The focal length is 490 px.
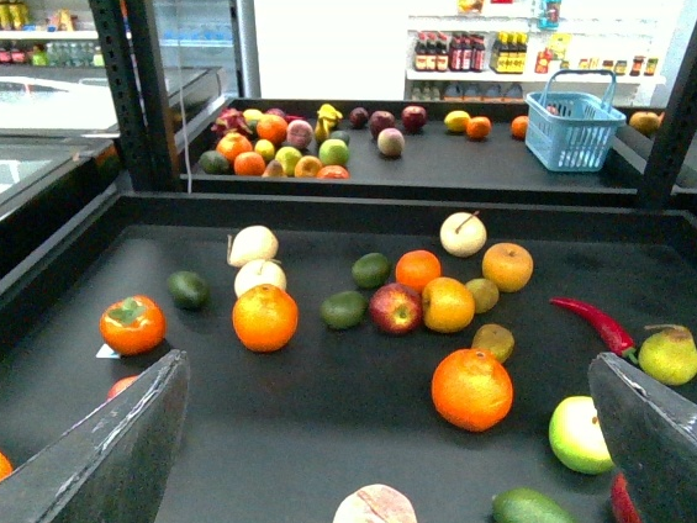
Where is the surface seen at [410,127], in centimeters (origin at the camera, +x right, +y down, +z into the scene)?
(20.4, -44.2, 162.2)

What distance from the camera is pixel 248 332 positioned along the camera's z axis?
700 millimetres

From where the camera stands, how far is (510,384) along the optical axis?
599 mm

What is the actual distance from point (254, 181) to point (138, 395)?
41.25 inches

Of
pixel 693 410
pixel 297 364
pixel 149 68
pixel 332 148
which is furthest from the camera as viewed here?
pixel 332 148

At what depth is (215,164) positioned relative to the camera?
4.111 feet

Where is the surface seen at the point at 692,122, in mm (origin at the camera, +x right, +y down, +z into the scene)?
(655, -264, 929)

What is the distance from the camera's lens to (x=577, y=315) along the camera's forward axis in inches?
31.97

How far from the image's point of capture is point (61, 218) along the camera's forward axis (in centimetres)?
95.9

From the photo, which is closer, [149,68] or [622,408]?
[622,408]

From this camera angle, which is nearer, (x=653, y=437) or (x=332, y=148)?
(x=653, y=437)

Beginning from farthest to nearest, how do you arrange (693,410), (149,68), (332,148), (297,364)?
1. (332,148)
2. (149,68)
3. (297,364)
4. (693,410)

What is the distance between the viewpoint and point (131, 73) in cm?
94.7

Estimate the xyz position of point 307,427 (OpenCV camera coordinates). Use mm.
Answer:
(-51, 210, 620)

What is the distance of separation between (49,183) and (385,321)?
69.8 cm

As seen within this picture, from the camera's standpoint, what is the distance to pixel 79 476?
67 mm

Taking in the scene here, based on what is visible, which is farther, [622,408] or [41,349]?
[41,349]

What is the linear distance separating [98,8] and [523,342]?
927 millimetres

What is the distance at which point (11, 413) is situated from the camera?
2.071 feet

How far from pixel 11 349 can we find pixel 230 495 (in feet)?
1.447

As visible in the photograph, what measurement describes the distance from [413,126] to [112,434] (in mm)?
1638

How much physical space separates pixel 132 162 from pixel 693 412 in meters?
1.117

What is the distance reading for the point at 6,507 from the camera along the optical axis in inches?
2.47
